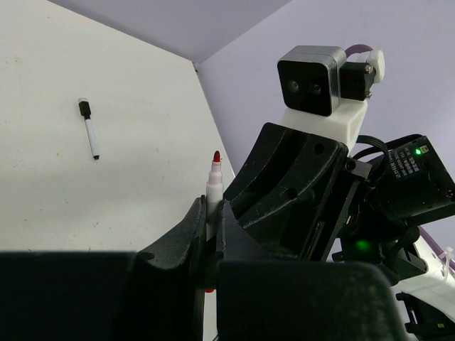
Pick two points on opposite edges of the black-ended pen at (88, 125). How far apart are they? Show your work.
Real size ≈ 11.0 cm
Edges: (82, 98), (97, 159)
Size in pixels = √((97 − 82)² + (159 − 98)²) = 63 px
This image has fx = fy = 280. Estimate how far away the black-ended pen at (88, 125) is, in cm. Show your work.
Distance = focal length × real size ÷ size in pixels = 280 × 11.0 ÷ 63 = 48.9 cm
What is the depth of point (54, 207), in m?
0.39
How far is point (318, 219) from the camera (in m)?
0.18
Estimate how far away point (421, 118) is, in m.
0.66
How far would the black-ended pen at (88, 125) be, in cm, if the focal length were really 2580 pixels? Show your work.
Distance = focal length × real size ÷ size in pixels = 2580 × 11.0 ÷ 63 = 450.5 cm
